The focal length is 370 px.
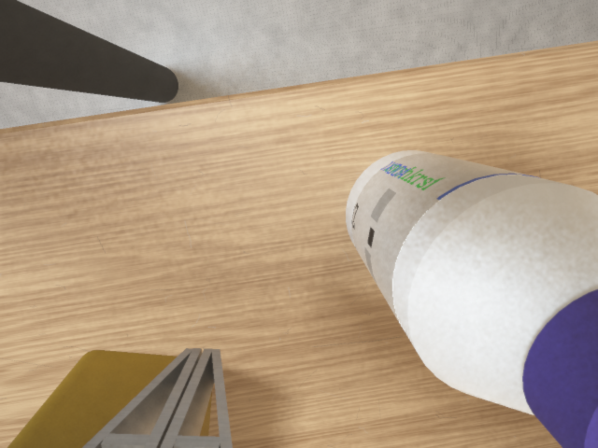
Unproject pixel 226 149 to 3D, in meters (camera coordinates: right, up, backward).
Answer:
(-0.029, 0.030, -0.149)

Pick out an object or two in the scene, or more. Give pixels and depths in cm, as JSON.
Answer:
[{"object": "bottle", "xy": [489, 281], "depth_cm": 6.8}]

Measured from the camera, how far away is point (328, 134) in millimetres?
150

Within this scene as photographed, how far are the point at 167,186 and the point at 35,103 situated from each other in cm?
105.8

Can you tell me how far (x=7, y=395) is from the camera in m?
0.175

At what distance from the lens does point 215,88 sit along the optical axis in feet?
3.174

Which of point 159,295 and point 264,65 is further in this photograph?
point 264,65

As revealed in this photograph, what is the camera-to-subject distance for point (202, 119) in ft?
0.478

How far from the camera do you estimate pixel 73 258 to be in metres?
0.159

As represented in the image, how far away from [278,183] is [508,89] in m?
0.100

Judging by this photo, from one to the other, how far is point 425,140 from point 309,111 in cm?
4.9

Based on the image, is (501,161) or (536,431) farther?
(536,431)

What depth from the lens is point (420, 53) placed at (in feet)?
3.181

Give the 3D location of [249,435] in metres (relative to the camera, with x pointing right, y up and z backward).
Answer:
(-0.025, -0.108, -0.189)

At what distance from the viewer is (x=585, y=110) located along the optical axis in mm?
152

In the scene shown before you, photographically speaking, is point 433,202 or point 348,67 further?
point 348,67

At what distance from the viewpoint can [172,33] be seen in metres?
0.927

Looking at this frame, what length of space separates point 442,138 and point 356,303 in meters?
0.081
